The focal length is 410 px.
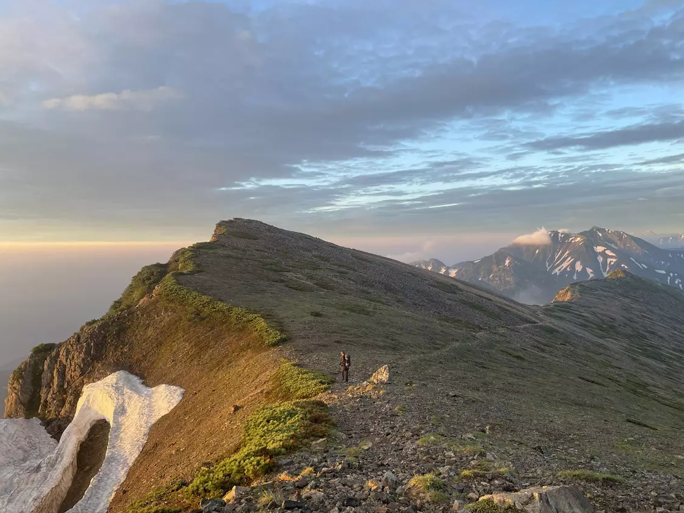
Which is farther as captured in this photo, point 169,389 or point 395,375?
point 169,389

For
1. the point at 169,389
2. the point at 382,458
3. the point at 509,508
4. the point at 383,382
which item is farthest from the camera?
the point at 169,389

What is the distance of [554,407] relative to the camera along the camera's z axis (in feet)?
104

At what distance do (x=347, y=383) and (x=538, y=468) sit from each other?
44.8 ft

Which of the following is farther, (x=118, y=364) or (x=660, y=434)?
(x=118, y=364)

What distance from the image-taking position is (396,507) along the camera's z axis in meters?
11.4

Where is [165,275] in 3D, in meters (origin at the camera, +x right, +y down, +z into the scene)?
(-29.92, 3.44, 69.46)

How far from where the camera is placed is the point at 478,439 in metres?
18.1

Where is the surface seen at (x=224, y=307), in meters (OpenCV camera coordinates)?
(-13.90, 6.18, 48.32)

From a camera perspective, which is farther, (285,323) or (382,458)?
(285,323)

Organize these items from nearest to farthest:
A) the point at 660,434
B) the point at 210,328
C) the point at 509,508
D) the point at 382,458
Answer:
the point at 509,508 → the point at 382,458 → the point at 660,434 → the point at 210,328

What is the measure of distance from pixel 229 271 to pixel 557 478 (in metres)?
60.7

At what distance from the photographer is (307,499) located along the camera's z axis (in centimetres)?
1190

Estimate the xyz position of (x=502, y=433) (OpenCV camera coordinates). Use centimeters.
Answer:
(800, 887, 2009)

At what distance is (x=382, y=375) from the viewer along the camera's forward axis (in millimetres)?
26216

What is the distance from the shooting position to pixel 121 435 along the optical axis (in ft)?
107

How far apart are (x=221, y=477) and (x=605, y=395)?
48475 millimetres

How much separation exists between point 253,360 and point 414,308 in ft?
151

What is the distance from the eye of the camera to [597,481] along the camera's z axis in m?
13.7

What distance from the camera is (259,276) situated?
68.3 meters

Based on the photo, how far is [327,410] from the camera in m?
21.4

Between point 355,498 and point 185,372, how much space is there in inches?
1276

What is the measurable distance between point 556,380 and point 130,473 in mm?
44082
